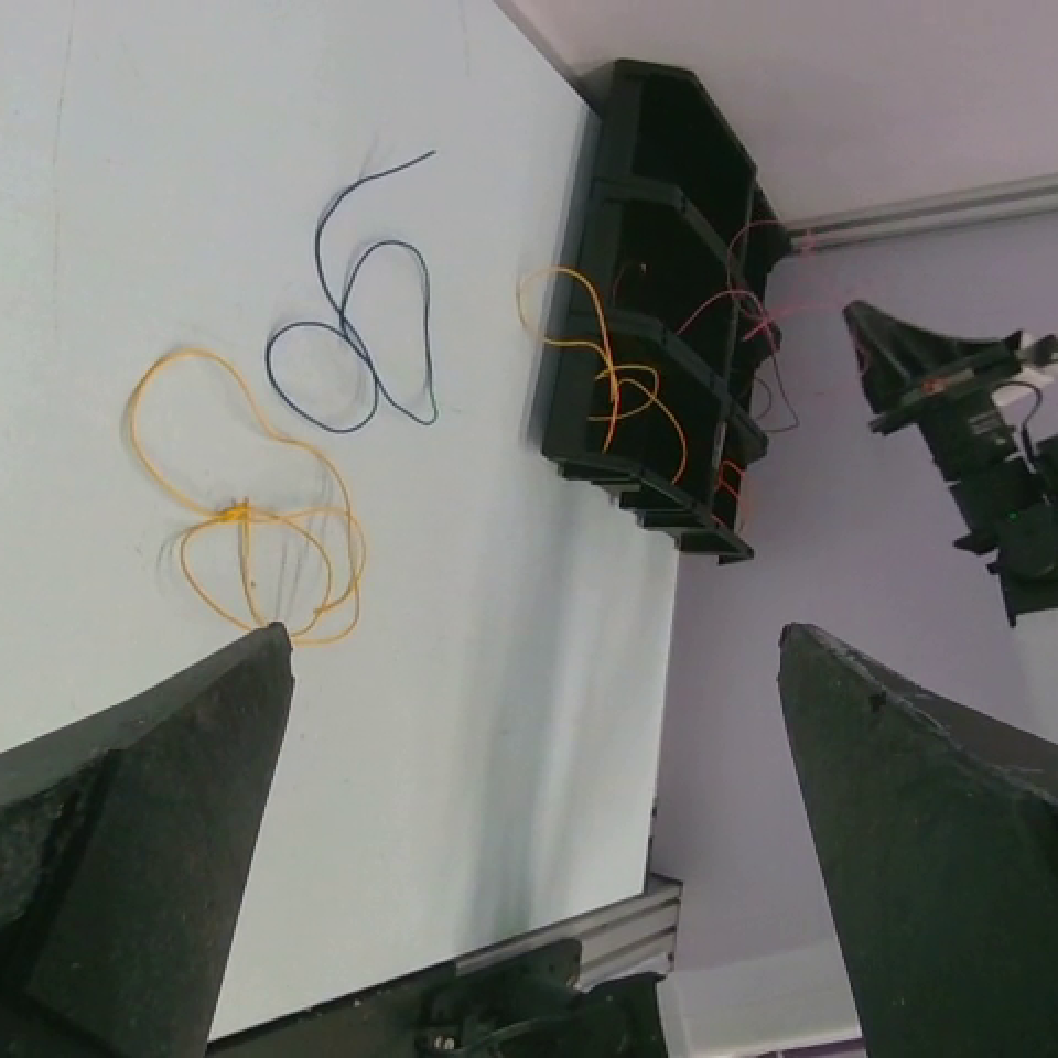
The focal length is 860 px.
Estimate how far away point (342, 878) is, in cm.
53.8
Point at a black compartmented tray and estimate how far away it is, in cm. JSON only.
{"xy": [668, 241], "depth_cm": 76.8}
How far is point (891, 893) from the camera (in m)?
0.103
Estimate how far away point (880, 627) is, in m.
0.862
